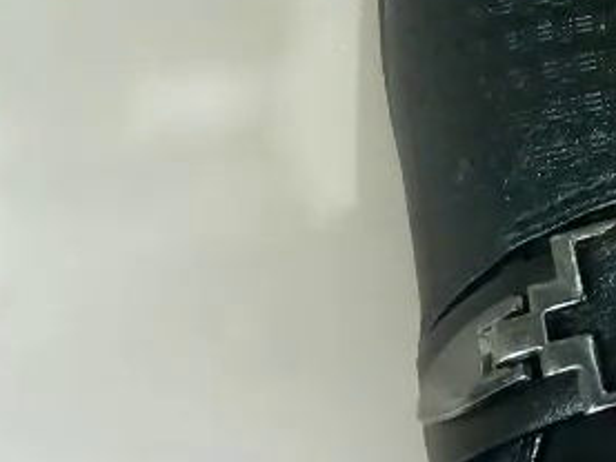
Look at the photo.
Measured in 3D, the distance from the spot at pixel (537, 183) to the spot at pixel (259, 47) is 7.0 centimeters.
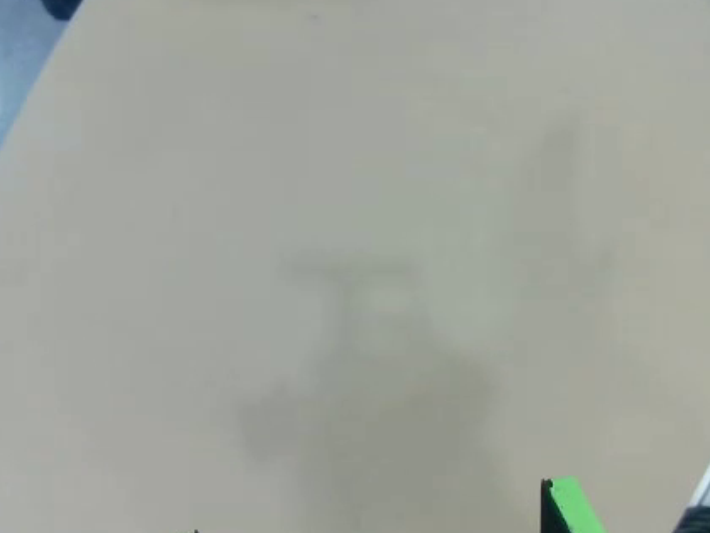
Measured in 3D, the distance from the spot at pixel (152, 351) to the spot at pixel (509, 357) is 24.9 centimeters.
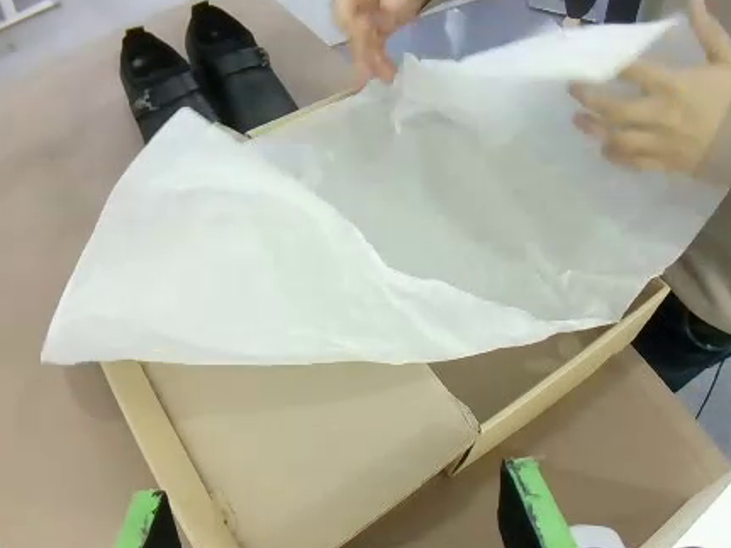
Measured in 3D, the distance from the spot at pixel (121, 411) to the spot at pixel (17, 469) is 12.0 centimeters.
